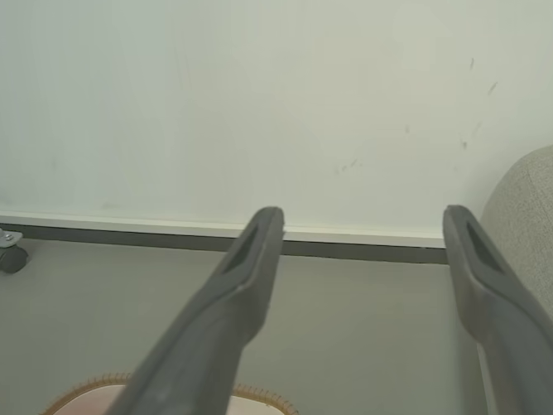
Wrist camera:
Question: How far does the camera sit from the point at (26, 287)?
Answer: 36.0 in

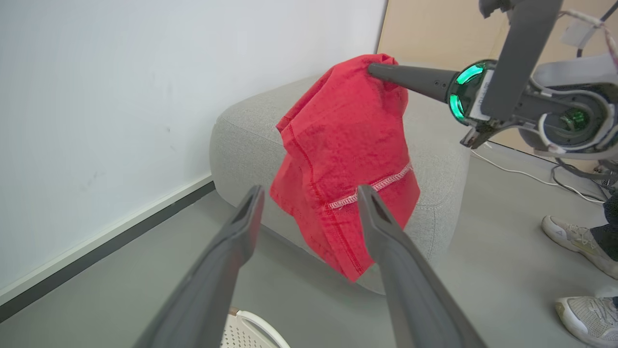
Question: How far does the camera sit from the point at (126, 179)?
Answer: 21.3 in

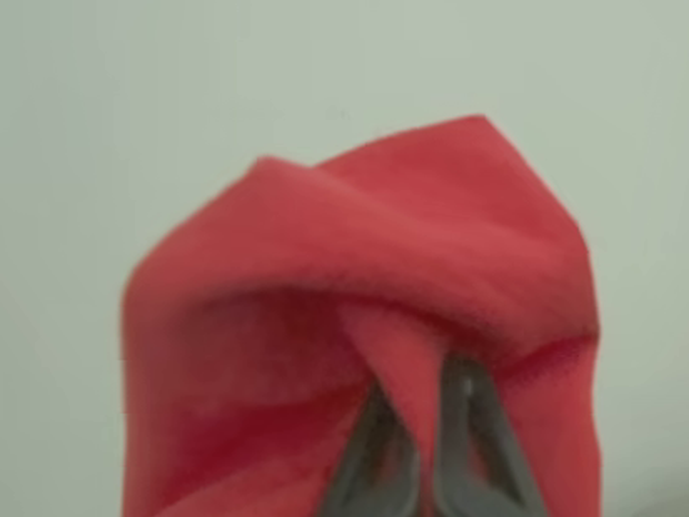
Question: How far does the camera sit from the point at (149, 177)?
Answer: 22.3 in

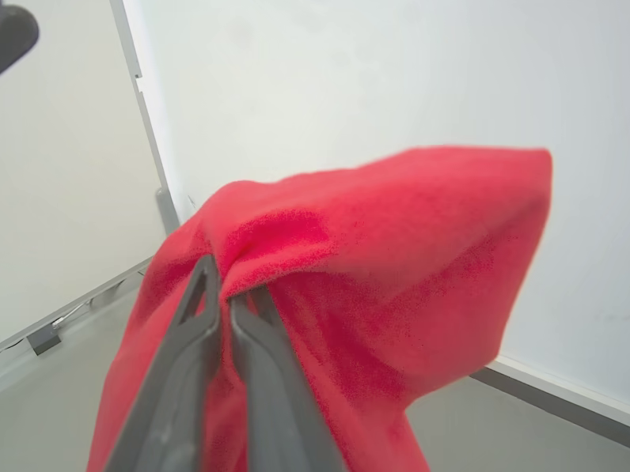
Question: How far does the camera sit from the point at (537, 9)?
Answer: 17.1 in

